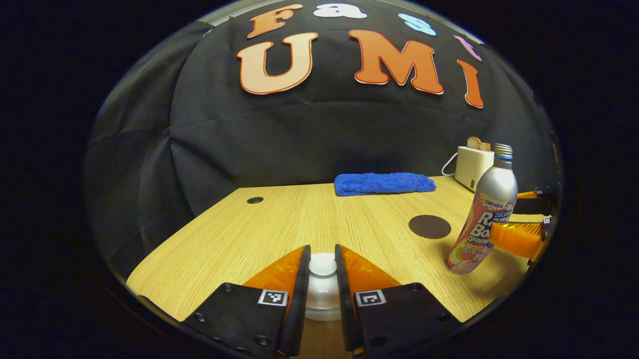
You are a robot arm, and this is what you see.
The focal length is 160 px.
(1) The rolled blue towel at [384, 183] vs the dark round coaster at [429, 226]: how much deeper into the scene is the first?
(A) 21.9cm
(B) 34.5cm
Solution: (A)
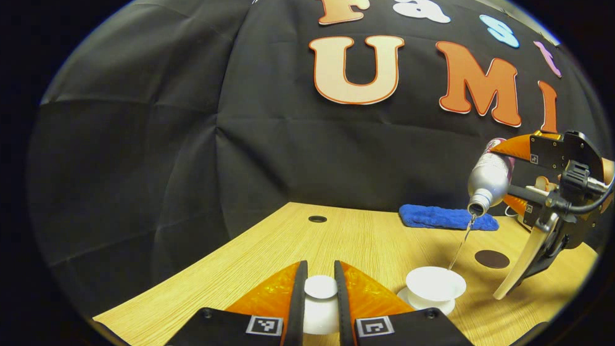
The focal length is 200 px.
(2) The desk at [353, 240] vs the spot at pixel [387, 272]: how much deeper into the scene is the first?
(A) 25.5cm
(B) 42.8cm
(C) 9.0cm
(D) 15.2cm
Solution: (D)
